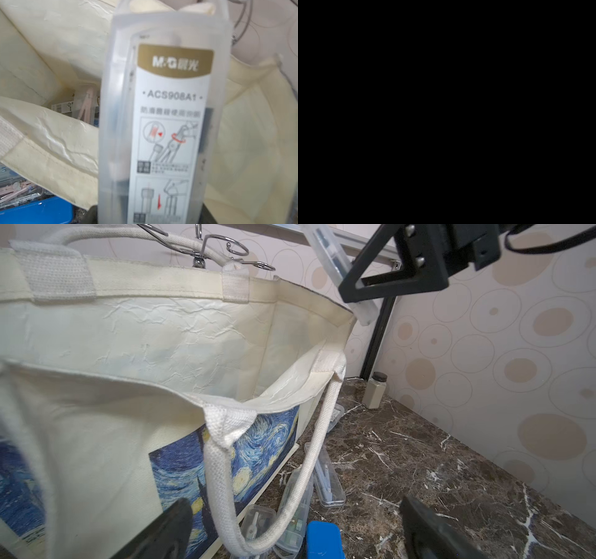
How do the spot at column 142, row 86 and the pink compass at pixel column 84, row 106 compare, which is closer to the camera?
the spot at column 142, row 86
How do the spot at column 102, row 195 and the spot at column 32, row 143 compare, which is closer to the camera?
the spot at column 102, row 195
How do the spot at column 77, row 126 and the spot at column 258, row 16 compare, which is closer to the camera?
the spot at column 77, row 126
How far is the spot at column 258, row 16 away from the pink compass at pixel column 84, row 106?
~41.5 centimetres
